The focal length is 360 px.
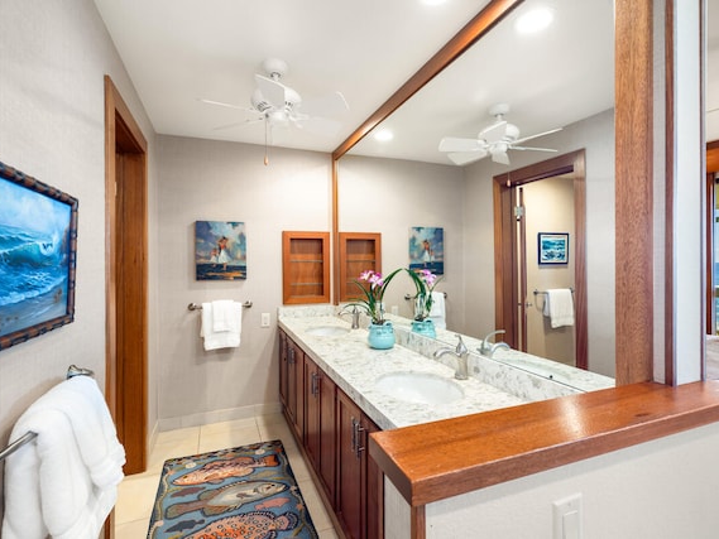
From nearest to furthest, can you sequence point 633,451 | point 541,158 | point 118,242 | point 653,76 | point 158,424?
point 633,451, point 653,76, point 541,158, point 118,242, point 158,424

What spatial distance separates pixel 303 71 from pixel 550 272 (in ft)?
5.75

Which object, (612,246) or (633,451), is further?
(612,246)

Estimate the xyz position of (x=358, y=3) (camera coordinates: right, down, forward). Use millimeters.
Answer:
(-4, -1161, 1566)

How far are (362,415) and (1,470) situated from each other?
3.37 ft

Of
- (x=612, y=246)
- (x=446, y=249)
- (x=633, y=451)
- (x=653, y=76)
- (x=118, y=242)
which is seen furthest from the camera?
(x=118, y=242)

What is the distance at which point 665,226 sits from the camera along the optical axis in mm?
886

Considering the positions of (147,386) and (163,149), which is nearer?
(147,386)

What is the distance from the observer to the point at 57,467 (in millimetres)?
853

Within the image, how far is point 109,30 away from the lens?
69.2 inches

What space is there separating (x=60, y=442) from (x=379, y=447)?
0.80 metres

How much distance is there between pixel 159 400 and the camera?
3.11 metres

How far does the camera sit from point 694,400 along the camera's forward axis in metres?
0.79

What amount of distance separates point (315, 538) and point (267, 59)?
2.54 meters

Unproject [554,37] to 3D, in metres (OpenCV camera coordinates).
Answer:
(0.74, -0.88, 1.35)

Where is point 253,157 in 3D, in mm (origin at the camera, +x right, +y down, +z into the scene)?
(-978, -1039, 3339)

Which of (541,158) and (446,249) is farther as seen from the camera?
(446,249)

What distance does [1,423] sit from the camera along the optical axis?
2.86ft

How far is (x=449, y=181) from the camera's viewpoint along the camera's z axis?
1972 mm

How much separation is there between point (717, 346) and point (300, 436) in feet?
7.76

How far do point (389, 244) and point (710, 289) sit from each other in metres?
1.83

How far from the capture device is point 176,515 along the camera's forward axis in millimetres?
2025

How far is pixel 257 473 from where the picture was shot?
7.88 feet
